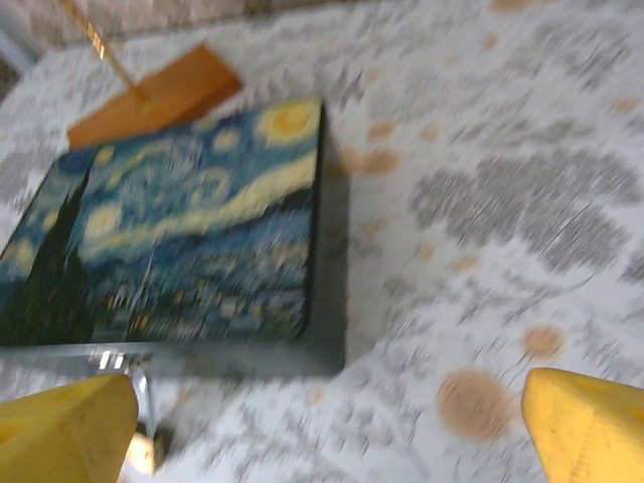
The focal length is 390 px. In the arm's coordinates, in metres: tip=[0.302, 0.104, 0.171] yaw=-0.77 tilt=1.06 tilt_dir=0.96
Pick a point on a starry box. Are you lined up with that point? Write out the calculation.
Starry box: pixel (166, 242)
Spot straight below the gripper: (408, 456)
Error right in the picture ≈ -0.123 m
Error up in the picture ≈ 0.115 m
Picture right, in the arm's axes = (cos(yaw), sin(yaw)) = (cos(-0.77), sin(-0.77)) = (0.718, -0.696)
Picture up, in the arm's axes = (-sin(yaw), cos(yaw)) = (0.696, 0.718)
Move = error right * picture right + error up * picture up = -0.123 * (0.718, -0.696) + 0.115 * (0.696, 0.718) = (-0.008, 0.168) m
Target = tip + move = (0.302, 0.104) + (-0.008, 0.168) = (0.294, 0.272) m
Distance to move = sqrt((-0.008)^2 + 0.168^2) = 0.168 m
Lined up (within 0.02 m)? 0.168 >= 0.02, so no
